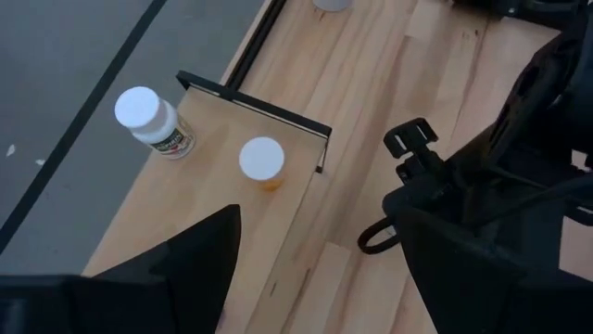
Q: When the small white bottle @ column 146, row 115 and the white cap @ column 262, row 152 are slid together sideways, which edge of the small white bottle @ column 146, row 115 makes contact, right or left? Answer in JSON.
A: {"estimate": "right"}
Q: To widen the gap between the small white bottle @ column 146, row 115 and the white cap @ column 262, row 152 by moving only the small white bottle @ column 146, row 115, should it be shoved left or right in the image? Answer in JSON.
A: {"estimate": "left"}
